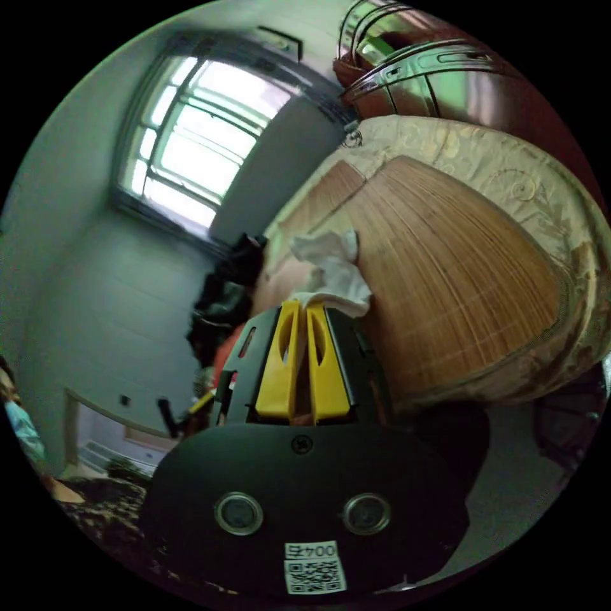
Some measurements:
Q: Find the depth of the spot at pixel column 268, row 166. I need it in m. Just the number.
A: 2.07
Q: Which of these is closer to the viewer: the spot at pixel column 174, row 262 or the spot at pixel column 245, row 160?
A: spot at pixel column 245, row 160
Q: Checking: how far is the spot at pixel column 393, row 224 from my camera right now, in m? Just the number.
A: 0.53
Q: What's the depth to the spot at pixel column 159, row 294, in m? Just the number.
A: 2.30
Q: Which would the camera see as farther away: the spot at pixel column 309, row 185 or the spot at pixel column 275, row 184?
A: spot at pixel column 275, row 184
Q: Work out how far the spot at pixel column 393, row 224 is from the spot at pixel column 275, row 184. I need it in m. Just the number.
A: 2.51
